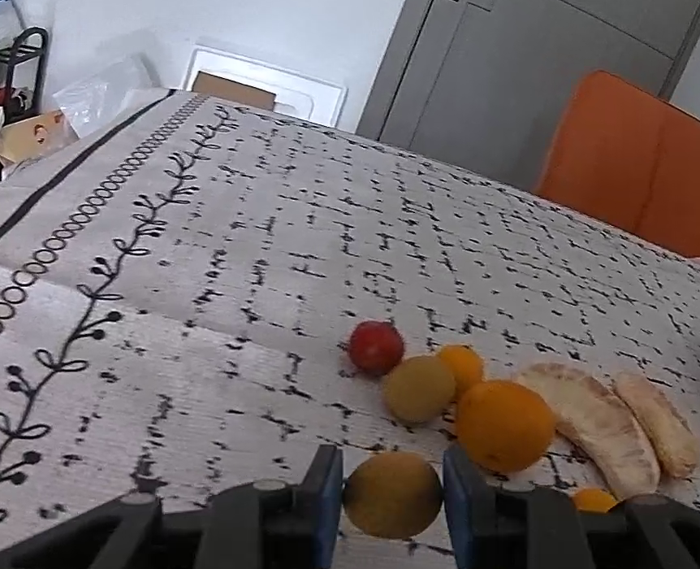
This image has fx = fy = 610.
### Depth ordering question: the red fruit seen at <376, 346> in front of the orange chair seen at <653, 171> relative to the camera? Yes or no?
Yes.

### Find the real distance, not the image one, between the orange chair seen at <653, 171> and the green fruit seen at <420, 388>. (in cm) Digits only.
81.3

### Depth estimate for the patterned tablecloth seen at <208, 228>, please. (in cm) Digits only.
31.4

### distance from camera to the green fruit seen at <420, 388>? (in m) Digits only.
0.231

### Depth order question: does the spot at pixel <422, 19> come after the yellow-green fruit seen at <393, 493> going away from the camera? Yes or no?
Yes.

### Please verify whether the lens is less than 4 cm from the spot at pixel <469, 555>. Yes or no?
No.

